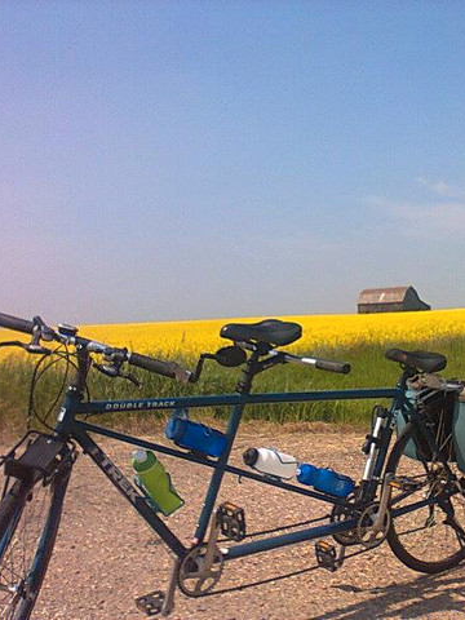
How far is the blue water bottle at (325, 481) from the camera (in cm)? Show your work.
Endpoints: (296, 469), (354, 490)
True span ≈ 32.1 cm
Span in pixels = √((354 - 296)² + (490 - 469)²) = 62 px
Focal length ≈ 790 px
Distance from the camera = focal length · true span / span in pixels = 790 · 32.1 / 62 = 409.0 cm
